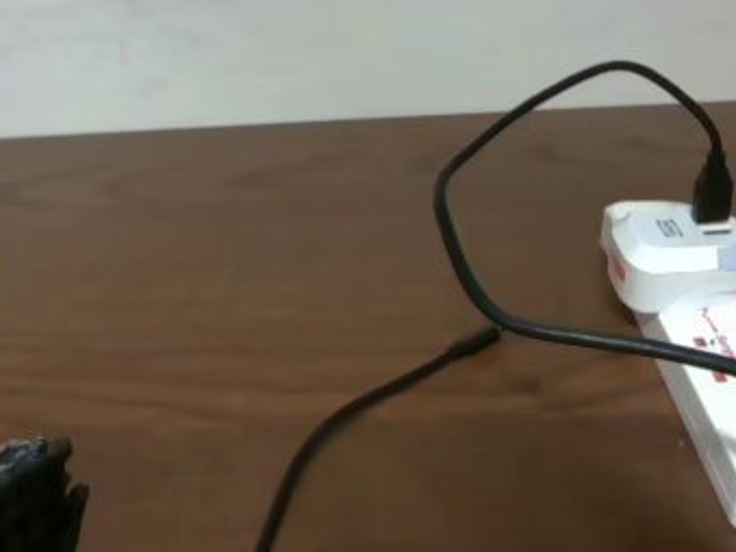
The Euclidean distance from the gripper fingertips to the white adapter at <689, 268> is 27.2 centimetres.
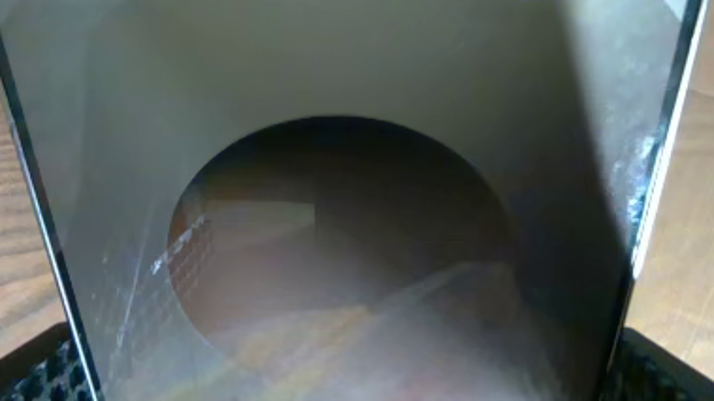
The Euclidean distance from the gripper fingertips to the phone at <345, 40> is 5.2 centimetres.
